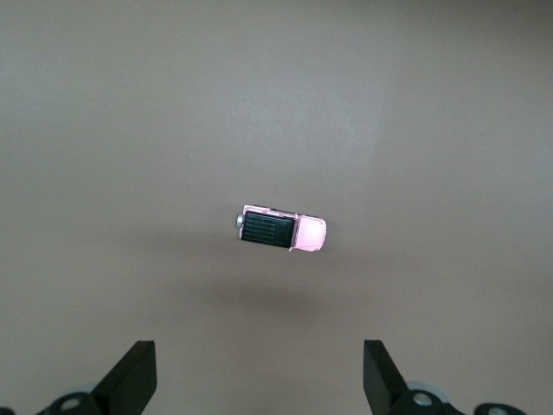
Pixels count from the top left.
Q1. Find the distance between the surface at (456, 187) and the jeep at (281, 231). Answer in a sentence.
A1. Between the surface at (456, 187) and the jeep at (281, 231), the distance is 11.0 in.

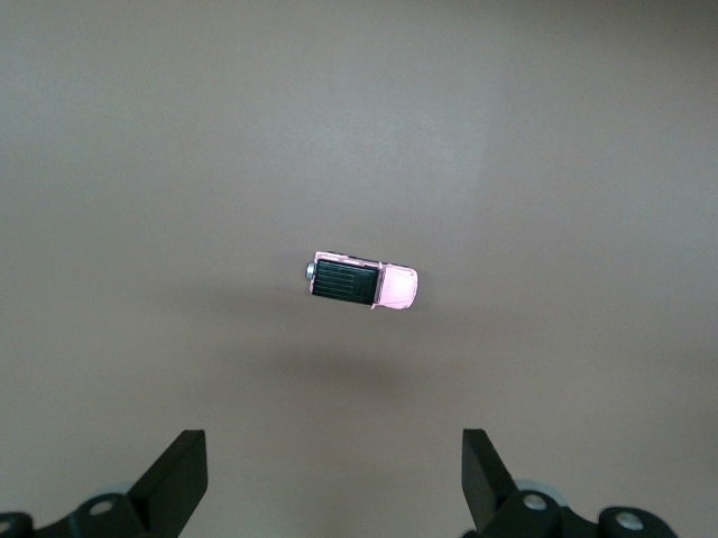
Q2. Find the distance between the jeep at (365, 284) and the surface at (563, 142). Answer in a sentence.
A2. Between the jeep at (365, 284) and the surface at (563, 142), the distance is 11.5 in.

